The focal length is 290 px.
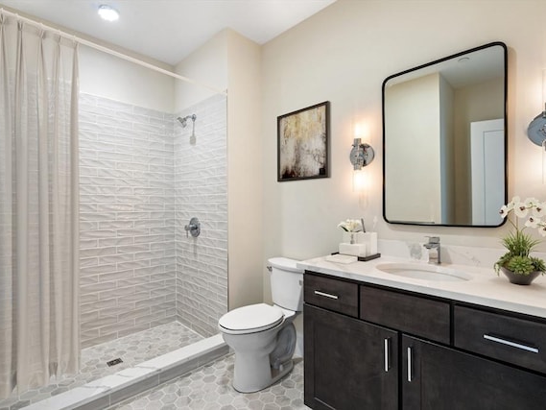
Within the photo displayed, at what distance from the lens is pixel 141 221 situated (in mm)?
2814

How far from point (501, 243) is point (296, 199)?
134cm

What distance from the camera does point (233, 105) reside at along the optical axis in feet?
8.09

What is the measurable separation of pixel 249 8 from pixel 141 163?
1.70 metres

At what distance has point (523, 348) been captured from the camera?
3.15 feet

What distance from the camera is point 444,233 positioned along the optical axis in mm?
1598

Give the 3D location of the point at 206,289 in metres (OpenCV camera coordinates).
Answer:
(-0.62, 0.78, 2.63)

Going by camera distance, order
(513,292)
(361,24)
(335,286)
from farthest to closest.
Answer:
(361,24) → (335,286) → (513,292)

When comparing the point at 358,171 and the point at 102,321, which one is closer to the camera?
the point at 358,171

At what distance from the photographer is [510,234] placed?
1.40 meters

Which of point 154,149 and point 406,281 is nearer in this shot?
point 406,281

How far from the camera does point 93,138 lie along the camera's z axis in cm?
249

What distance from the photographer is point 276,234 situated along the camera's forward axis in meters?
2.53

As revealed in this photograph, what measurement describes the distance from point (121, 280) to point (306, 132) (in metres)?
2.17

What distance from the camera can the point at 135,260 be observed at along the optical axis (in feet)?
9.06

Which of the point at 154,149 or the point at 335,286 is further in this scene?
the point at 154,149

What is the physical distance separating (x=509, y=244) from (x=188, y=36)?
2736 mm

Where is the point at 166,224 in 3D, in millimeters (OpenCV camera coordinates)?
(-1136, 204, 3002)

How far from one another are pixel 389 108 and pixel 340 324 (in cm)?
132

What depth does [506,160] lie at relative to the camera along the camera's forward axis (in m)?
1.41

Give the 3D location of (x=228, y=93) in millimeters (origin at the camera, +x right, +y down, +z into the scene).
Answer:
(-381, -954, 2434)

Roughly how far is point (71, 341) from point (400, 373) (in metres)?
1.72

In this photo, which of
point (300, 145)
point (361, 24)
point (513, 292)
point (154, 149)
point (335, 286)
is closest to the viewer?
point (513, 292)
